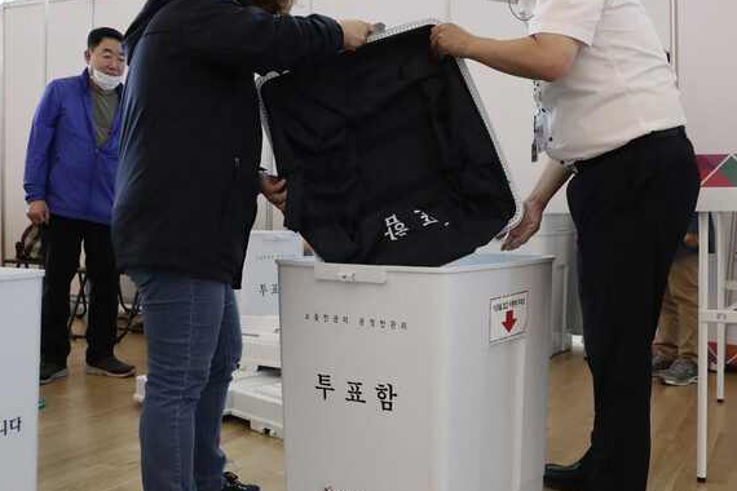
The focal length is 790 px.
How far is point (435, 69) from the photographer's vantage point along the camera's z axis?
1739 mm

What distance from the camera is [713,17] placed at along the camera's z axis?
219 cm

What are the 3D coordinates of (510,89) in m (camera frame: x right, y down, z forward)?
(0.79, -0.87, 4.37)

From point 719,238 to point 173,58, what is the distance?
5.14ft

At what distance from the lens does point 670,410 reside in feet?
9.99

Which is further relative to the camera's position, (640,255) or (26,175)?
(26,175)

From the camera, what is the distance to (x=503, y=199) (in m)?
1.73

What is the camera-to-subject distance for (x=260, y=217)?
500 cm

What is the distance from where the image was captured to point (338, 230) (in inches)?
68.7

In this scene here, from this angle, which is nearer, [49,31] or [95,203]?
[95,203]

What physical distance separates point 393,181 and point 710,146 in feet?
3.30

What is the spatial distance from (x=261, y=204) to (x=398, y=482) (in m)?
3.41

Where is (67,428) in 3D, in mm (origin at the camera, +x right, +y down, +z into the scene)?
(-1028, 622, 2779)

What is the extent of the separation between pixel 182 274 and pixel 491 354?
2.21ft

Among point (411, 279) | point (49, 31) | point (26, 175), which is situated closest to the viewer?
point (411, 279)

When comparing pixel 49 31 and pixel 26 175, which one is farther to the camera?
pixel 49 31

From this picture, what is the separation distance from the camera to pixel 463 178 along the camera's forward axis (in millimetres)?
1763

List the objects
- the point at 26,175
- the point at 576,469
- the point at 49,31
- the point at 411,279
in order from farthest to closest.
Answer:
the point at 49,31
the point at 26,175
the point at 576,469
the point at 411,279

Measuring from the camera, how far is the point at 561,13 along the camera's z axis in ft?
5.45

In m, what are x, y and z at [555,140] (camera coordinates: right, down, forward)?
(0.44, -0.25, 1.84)

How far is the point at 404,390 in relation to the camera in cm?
162

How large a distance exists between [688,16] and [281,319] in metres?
1.45

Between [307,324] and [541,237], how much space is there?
93.6 inches
